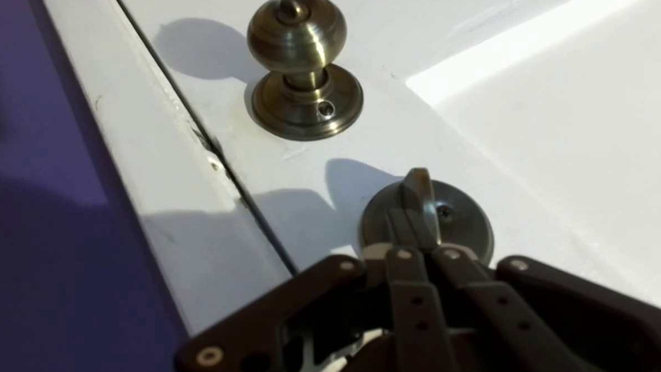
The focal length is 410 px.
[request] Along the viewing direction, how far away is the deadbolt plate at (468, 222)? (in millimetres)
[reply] 194
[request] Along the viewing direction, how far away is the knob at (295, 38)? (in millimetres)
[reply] 201
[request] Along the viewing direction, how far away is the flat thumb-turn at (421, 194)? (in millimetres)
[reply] 179
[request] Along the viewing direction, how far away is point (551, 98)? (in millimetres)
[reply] 299
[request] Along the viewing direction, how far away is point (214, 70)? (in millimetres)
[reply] 274
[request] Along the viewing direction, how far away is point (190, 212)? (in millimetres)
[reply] 190
